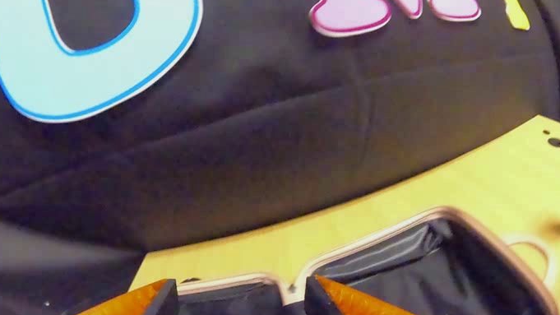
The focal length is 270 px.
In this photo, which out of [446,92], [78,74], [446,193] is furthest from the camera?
[446,193]

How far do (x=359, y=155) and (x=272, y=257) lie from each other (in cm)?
23.1

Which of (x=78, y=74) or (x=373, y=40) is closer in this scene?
(x=78, y=74)

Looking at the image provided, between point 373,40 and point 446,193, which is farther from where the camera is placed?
point 446,193

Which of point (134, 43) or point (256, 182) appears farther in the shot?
point (256, 182)

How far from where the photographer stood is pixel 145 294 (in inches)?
4.31

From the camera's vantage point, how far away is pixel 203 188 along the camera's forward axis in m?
0.359

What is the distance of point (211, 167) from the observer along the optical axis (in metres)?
0.338

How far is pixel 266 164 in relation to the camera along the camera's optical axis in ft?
1.171

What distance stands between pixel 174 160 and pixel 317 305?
0.875ft

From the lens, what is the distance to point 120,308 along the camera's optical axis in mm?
88

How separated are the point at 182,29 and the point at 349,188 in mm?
347

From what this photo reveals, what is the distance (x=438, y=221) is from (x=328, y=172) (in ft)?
0.605

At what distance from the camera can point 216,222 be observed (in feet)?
1.385

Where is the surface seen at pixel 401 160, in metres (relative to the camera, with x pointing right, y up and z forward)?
(0.201, -0.005, 0.406)

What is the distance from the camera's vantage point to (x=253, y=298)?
290 millimetres

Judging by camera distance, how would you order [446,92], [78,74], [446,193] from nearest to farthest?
[78,74] → [446,92] → [446,193]

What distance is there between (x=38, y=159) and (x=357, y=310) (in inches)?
16.01

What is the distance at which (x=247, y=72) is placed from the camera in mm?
282

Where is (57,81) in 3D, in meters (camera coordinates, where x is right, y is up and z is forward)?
(-0.249, 0.104, 0.213)

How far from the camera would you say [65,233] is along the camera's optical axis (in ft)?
1.111

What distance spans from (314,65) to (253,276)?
0.310 meters

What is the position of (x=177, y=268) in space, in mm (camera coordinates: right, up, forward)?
(-185, -235, 430)
